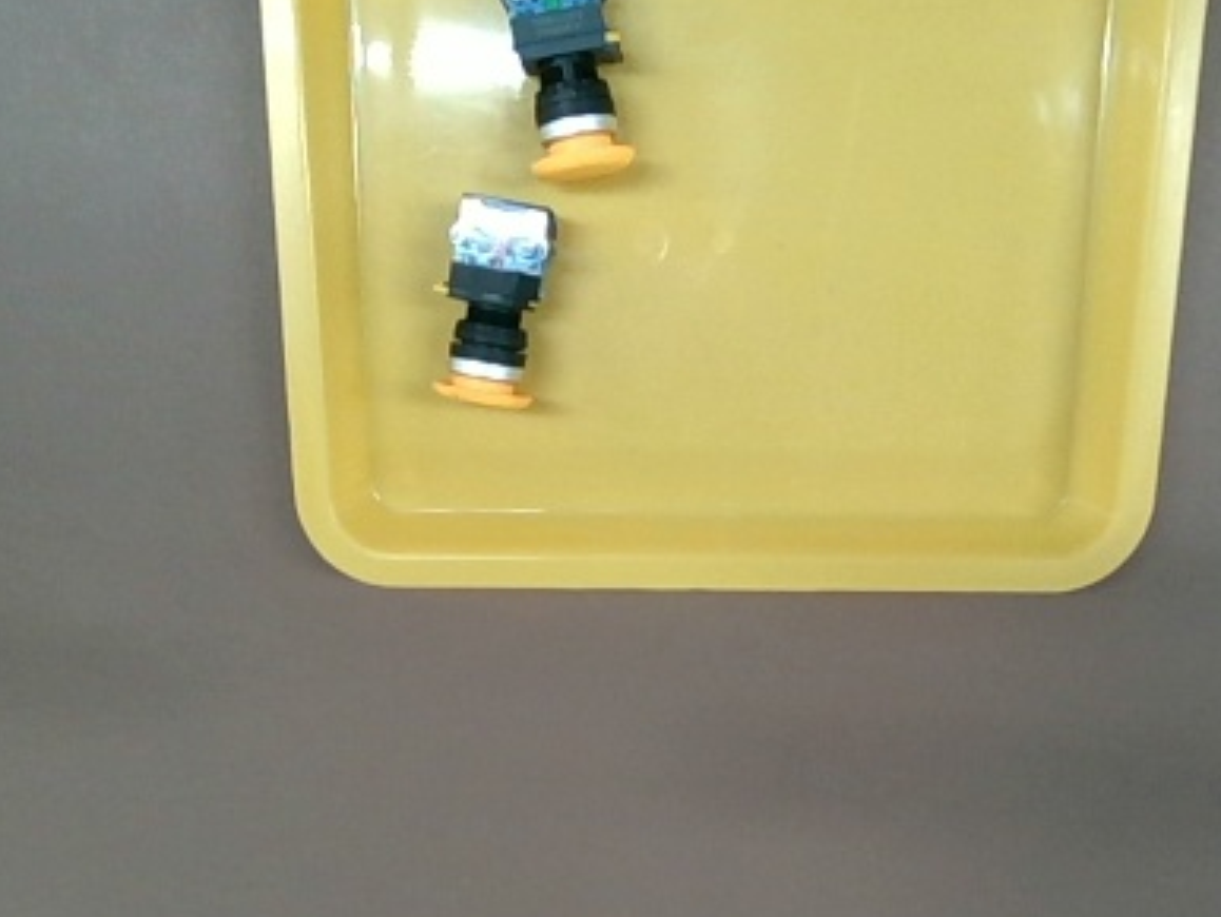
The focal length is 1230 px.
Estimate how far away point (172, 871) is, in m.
0.552
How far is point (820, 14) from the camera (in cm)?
45.5
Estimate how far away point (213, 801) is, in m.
0.543
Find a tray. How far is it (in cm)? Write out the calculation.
Position in the image: (893, 226)
Endpoints: (276, 218), (1184, 218)
Size in the image = 1184 - 276 = 908 px
Physical size ≈ 33.4 cm
Distance = focal length * physical size / size in the image = 1230 * 33.4 / 908 = 45.2 cm
